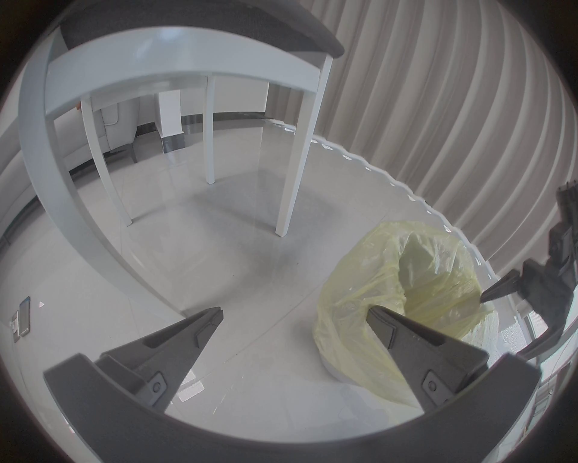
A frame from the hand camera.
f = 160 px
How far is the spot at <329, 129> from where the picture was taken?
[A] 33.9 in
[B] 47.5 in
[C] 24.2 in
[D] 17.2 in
B

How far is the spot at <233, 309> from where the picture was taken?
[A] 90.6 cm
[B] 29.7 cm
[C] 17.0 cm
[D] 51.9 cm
B

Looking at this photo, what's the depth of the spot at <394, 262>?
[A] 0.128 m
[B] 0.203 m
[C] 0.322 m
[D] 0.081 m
A

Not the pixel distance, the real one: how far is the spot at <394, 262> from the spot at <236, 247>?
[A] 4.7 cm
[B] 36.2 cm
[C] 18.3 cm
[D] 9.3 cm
B

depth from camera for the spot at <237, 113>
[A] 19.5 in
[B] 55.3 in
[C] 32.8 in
B

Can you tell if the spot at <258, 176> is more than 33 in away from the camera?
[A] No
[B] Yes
A

